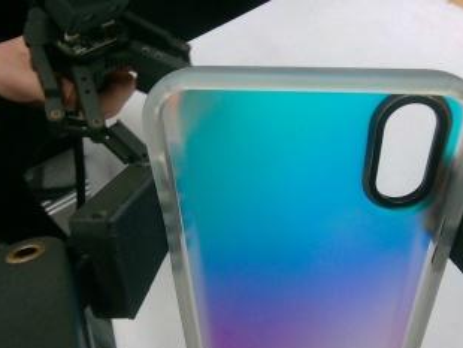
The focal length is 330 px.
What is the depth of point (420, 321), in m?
0.091
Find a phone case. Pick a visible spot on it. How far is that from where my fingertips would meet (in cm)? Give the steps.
Where the fingertips would meet: pixel (302, 198), depth ~ 11.2 cm
Phone case: pixel (312, 217), depth ~ 8.3 cm
Forward = object depth - fingertip depth = 8.3 - 11.2 = -2.9 cm
Right of the fingertips ~ 0.0 cm
Down from the fingertips ~ 0.3 cm
Straight-line distance = sqrt(forward**2 + right**2 + down**2) = sqrt((-2.9)**2 + 0.0**2 + 0.3**2) = 2.9 cm
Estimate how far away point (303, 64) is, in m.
0.407
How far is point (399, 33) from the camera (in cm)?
39.7
